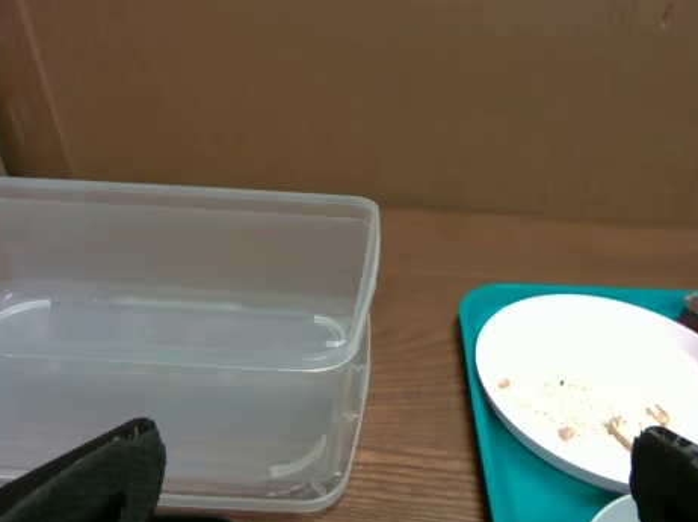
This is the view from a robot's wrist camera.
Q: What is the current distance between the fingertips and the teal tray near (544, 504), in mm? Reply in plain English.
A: The separation between the fingertips and the teal tray near (544, 504) measures 212 mm.
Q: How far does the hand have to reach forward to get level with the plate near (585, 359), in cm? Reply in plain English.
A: The forward distance from the fingertips along the gripper's axis to the plate near (585, 359) is 23.1 cm.
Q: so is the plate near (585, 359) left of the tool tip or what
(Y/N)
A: N
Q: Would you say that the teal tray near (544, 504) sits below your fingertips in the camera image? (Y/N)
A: Y.
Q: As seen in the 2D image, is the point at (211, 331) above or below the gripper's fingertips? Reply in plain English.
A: In the 2D image, the point at (211, 331) is above the gripper's fingertips.
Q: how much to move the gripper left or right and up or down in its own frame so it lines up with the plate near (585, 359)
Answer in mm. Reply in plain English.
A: The in-plane displacement from the gripper axis to the plate near (585, 359) amounts to 139 mm right and 147 mm down.
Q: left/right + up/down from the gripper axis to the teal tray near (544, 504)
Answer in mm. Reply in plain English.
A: In the gripper frame, pointing the fingers straight at the teal tray near (544, 504) calls for a shift of 79 mm right and 160 mm down.
